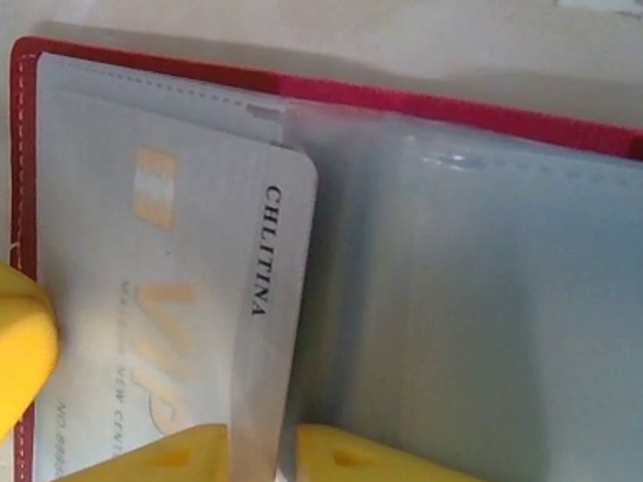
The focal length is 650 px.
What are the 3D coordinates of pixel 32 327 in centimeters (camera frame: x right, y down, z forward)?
(-4.7, 1.4, 10.3)

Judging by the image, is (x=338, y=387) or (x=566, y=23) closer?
(x=566, y=23)

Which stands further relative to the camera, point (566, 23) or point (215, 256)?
point (215, 256)

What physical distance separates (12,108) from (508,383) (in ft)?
0.334

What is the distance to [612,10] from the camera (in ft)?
0.224

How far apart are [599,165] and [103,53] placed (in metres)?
0.080

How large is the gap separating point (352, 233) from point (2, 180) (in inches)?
3.29

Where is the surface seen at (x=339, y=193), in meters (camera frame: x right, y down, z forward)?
(0.002, -0.006, 0.085)

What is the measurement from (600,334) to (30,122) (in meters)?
0.100

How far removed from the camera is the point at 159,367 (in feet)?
0.336

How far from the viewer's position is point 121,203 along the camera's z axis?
101 mm

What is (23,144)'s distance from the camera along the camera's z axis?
0.117 m

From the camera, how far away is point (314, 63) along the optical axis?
87 millimetres

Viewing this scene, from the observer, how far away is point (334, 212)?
8.6 centimetres

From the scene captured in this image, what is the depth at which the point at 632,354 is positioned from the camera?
0.231 ft

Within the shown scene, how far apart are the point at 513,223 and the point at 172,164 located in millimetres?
48

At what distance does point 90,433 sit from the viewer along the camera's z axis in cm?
11.7

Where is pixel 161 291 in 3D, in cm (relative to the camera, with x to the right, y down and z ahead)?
(-2.5, 0.8, 9.9)

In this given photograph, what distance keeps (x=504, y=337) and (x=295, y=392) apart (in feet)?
0.105

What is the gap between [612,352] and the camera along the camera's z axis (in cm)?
7.1
